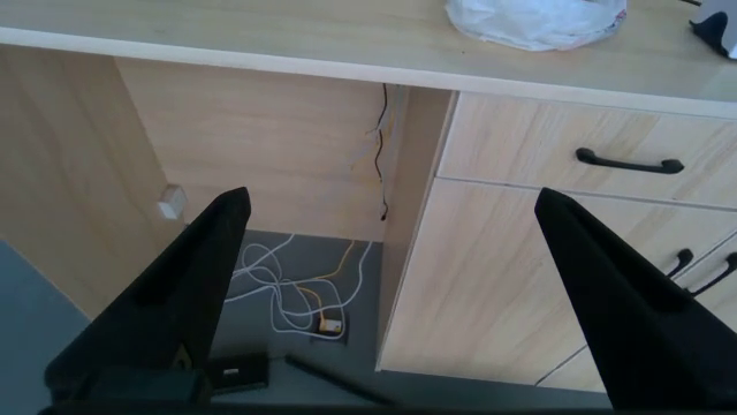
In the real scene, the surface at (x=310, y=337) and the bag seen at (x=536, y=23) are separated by 104.1 cm, point to point.
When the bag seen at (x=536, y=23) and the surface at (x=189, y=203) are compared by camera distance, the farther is the surface at (x=189, y=203).
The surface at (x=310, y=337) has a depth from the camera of 117.9 cm.
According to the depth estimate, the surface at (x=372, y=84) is 91.4 cm from the camera.
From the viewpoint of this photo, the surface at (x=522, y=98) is 40.6 cm away.
